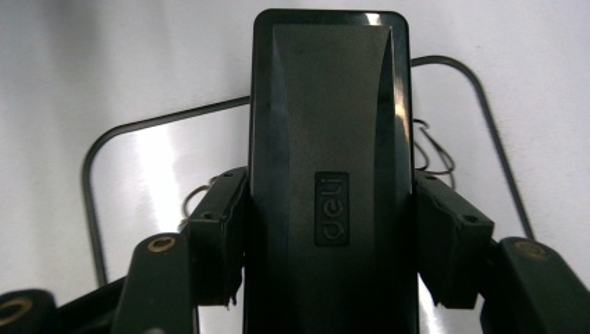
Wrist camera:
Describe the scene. A black, rounded rectangular object with a raised logo is held between two dark gripper fingers. Behind it is a shiny, pale surface with a thin dark border and some thin, curved dark pieces.
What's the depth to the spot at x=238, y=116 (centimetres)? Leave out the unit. 12.2
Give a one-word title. Gripped
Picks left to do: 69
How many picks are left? 69 picks
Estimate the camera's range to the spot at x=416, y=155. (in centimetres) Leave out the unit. 12.3
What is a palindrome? A palindrome is a word or phrase that reads the same forwards and backwards.
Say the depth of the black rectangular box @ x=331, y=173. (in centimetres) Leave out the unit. 7.9
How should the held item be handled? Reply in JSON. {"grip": "hold by both long sides", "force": "gentle but firm", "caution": "its glossy edges may slip"}
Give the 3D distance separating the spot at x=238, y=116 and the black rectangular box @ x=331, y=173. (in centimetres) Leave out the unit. 5.8
